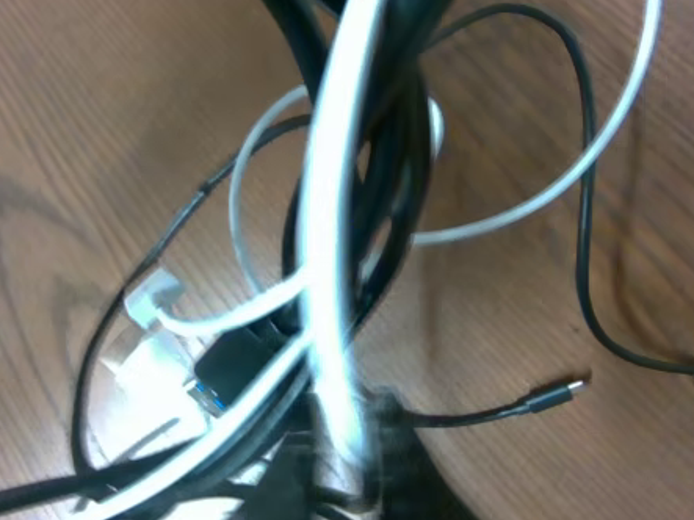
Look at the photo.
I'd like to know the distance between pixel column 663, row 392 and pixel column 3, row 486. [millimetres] Approximately 366 mm.
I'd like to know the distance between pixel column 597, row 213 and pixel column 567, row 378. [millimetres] Approximately 83 mm.
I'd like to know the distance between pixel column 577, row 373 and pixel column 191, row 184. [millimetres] Approximately 233 mm.
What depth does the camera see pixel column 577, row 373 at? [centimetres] Approximately 24.8 cm.
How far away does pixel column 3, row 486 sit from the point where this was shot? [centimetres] Approximately 29.8 cm.
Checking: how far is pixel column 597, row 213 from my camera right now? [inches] Approximately 10.1 in.
